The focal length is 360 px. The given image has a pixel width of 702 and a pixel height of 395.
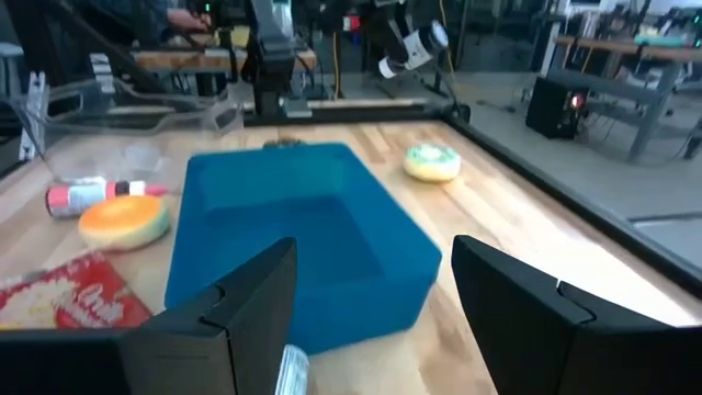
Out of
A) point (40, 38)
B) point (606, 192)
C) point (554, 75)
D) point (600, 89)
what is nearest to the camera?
point (40, 38)

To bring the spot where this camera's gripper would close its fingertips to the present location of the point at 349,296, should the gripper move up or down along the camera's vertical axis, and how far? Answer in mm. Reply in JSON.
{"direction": "down", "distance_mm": 47}

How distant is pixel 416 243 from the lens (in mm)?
283

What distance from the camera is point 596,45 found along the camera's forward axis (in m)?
3.135

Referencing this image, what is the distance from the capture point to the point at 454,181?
51.9 centimetres

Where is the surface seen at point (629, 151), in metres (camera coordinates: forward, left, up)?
(2.946, -2.333, 0.354)

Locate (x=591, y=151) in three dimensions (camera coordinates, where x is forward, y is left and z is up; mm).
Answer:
(3042, -2084, 365)

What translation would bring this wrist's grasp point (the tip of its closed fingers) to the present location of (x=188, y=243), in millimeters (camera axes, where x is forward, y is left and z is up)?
(190, 147, -22)

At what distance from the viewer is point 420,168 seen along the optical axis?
50.6cm

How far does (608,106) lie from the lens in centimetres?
314.4

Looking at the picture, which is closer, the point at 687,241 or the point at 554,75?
the point at 687,241

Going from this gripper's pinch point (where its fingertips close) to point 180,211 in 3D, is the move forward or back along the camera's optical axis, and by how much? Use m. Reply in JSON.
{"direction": "forward", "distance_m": 0.185}

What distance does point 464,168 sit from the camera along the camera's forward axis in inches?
22.05

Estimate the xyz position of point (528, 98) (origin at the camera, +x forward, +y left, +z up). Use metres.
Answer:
(4.320, -2.174, 1.172)

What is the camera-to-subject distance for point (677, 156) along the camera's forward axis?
298.2 cm

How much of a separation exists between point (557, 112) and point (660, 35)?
3.150 ft

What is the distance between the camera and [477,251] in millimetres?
92

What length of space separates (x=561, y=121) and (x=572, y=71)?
0.628m

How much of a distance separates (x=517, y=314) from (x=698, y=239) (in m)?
2.620

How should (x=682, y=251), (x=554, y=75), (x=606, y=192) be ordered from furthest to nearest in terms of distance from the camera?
1. (x=554, y=75)
2. (x=606, y=192)
3. (x=682, y=251)

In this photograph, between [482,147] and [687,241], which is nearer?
[482,147]

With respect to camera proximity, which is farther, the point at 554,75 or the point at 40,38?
the point at 554,75

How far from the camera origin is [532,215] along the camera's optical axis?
43.9 cm

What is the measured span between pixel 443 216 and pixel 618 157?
10.875 feet

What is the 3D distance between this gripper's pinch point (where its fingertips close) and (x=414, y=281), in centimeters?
14.2

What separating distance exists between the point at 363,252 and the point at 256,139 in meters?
0.371

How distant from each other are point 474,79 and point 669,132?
8.748 ft
